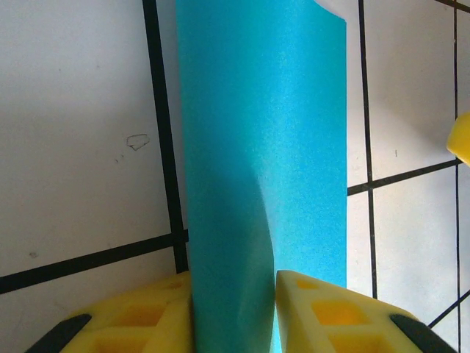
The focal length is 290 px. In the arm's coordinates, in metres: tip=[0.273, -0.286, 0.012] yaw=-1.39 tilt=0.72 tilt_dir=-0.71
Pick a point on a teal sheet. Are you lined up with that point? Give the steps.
Teal sheet: at (263, 62)
Going straight down, the gripper lands at: (238, 284)
Offset right in the picture: about 0.007 m
Offset up in the picture: about 0.070 m
Picture right, in the arm's axes = (cos(yaw), sin(yaw)) = (cos(-1.39), sin(-1.39)) = (0.180, -0.984)
Picture up, in the arm's axes = (-sin(yaw), cos(yaw)) = (0.984, 0.180)
Move = offset right * picture right + offset up * picture up = 0.007 * (0.180, -0.984) + 0.070 * (0.984, 0.180) = (0.070, 0.006) m
Target = tip + move = (0.273, -0.286) + (0.070, 0.006) = (0.343, -0.280) m
Length of the move = sqrt(0.070^2 + 0.006^2) = 0.070 m
Lined up (within 0.02 m)? 0.070 >= 0.02, so no
